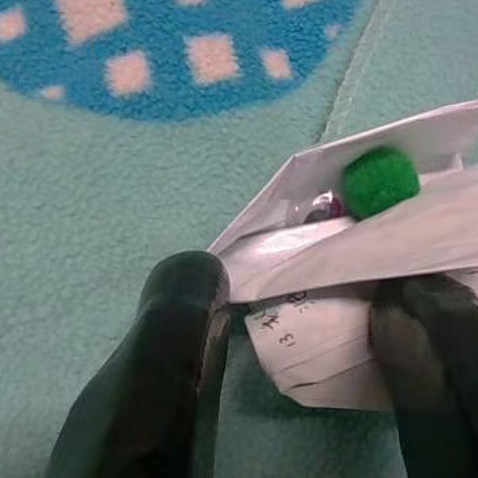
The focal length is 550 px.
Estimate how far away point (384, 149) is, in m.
0.12
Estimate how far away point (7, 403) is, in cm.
10.3
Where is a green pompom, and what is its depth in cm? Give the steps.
Pixel: (380, 180)
Opposite edges: (343, 197), (412, 162)
Span in the image = √((412 − 343)² + (197 − 162)²) = 77 px
Actual span ≈ 1.7 cm
Depth = focal length × actual span ÷ span in the image = 550 × 1.7 ÷ 77 = 12.1 cm
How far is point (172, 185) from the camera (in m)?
0.12
